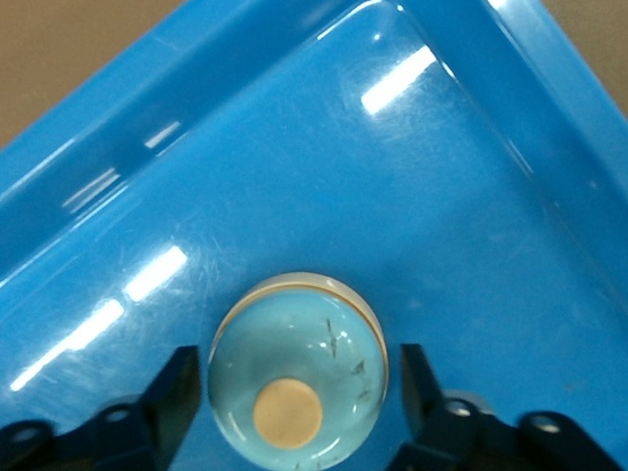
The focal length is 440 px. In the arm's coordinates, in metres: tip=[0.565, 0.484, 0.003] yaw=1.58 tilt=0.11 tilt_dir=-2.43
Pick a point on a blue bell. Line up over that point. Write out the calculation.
Blue bell: at (298, 371)
Spot straight below the gripper: (298, 360)
Error right in the image ≈ 0.004 m
Error up in the image ≈ 0.011 m (as if seen from straight overhead; perspective puts the point's pixel below the landing spot)
Image right, in the arm's axes = (cos(yaw), sin(yaw)) = (cos(1.58), sin(1.58)) = (-0.009, 1.000)
Image up, in the arm's axes = (-sin(yaw), cos(yaw)) = (-1.000, -0.009)
Move = error right × image right + error up × image up = 0.004 × (-0.009, 1.000) + 0.011 × (-1.000, -0.009) = (-0.011, 0.004) m
Goal = tip + move = (0.565, 0.484) + (-0.011, 0.004) = (0.554, 0.488) m
Distance to move = √((-0.011)² + 0.004²) = 0.012 m
Lined up before the move (within 0.02 m)? 0.012 < 0.02, so yes
